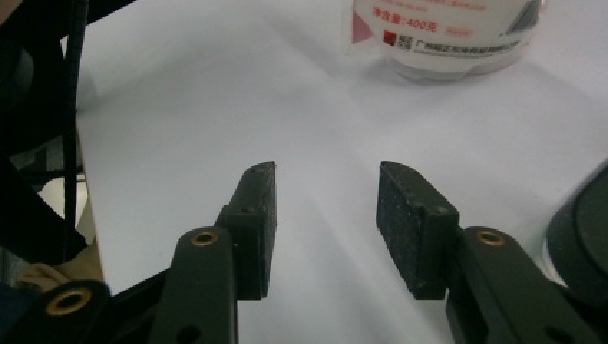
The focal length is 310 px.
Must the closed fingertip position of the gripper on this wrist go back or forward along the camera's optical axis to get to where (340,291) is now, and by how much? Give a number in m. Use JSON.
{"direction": "forward", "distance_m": 0.042}

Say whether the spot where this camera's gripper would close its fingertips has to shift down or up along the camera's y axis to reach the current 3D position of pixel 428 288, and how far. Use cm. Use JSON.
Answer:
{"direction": "down", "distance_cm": 2.2}

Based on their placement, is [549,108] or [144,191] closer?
[549,108]

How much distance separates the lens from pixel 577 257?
2.81 inches

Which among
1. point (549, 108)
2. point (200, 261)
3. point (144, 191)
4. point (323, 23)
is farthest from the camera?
point (323, 23)

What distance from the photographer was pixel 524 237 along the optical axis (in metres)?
0.148

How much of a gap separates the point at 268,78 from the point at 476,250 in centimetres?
21.4

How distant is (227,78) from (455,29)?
0.171 m

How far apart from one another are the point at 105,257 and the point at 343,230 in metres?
0.153

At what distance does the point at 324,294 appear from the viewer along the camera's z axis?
0.155 metres

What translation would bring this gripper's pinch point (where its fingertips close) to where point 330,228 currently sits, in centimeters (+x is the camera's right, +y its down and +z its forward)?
(0.6, 2.5, 6.0)

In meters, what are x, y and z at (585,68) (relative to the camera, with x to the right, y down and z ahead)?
(0.173, -0.064, 0.190)

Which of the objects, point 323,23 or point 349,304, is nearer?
point 349,304

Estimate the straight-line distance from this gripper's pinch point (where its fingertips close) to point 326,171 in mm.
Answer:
80

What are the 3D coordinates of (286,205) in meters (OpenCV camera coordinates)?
(-0.010, 0.020, 0.186)

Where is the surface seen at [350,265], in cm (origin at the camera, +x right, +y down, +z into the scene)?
(2.4, 4.8, 16.0)

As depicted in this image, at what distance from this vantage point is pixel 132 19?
0.347 metres

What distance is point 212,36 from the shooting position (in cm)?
29.5

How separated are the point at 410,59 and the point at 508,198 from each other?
0.343ft

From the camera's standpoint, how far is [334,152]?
0.198 m

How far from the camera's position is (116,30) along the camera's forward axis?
0.344 metres

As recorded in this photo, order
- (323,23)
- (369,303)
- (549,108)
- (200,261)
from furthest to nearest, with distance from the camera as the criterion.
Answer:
1. (323,23)
2. (549,108)
3. (369,303)
4. (200,261)

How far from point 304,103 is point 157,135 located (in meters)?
0.119

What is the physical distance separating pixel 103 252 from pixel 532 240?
244 millimetres

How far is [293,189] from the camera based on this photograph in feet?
0.625

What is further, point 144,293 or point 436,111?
point 436,111

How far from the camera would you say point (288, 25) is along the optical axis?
27.9cm
